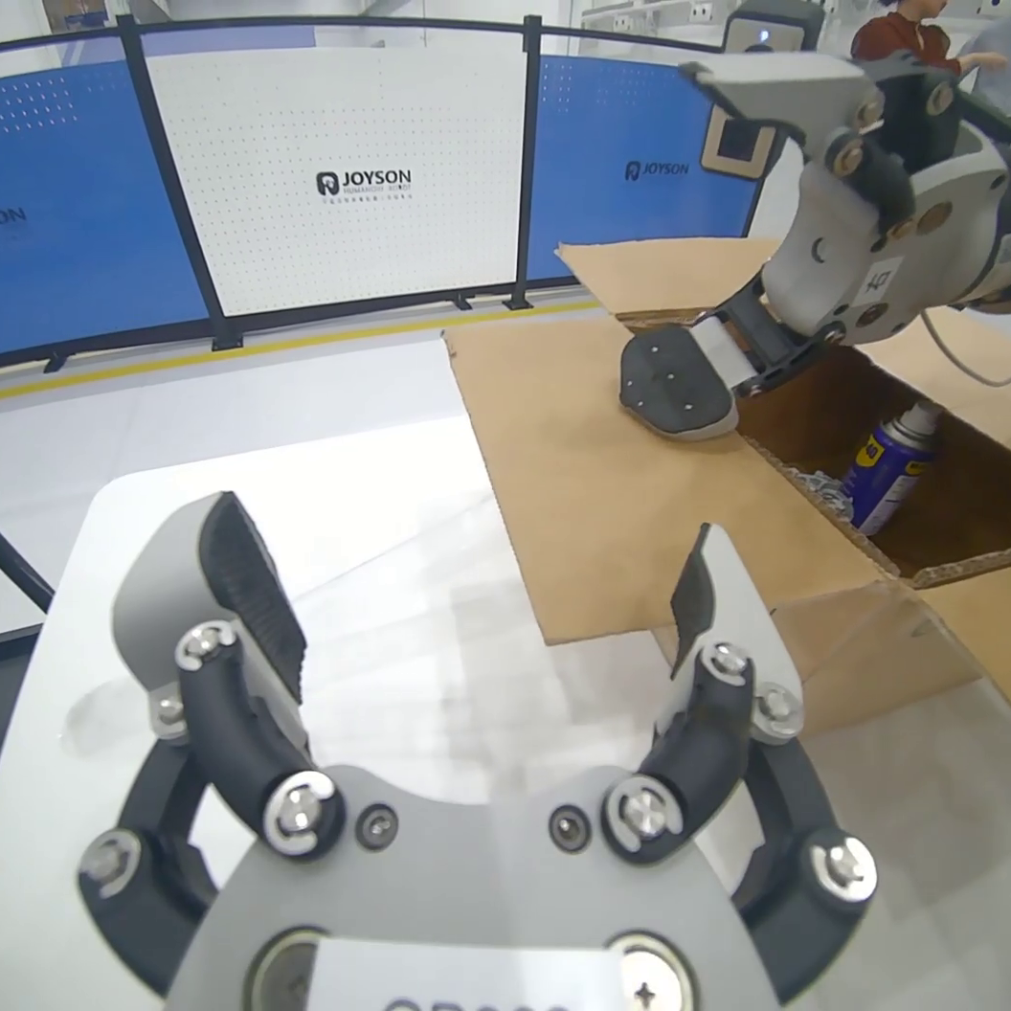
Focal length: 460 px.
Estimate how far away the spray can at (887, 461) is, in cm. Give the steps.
Real size ≈ 4.6 cm
Edge pixels: (864, 444), (916, 483)
Apparent size = sqrt((916 - 864)^2 + (483 - 444)^2) = 65 px
Depth = focal length * real size / apparent size = 460 * 4.6 / 65 = 32.6 cm
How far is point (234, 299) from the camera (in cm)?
200.1
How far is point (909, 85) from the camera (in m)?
0.105
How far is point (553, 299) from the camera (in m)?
2.518
